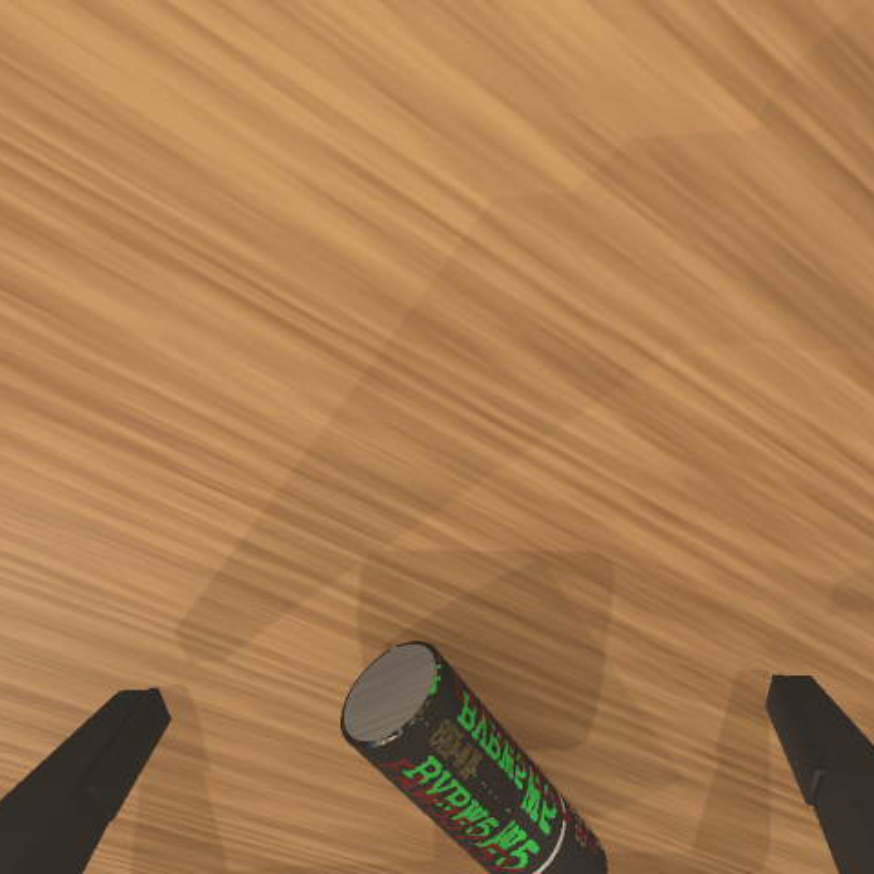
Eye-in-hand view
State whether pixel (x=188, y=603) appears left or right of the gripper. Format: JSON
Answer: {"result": "left"}
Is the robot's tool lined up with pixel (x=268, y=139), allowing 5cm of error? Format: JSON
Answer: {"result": false}
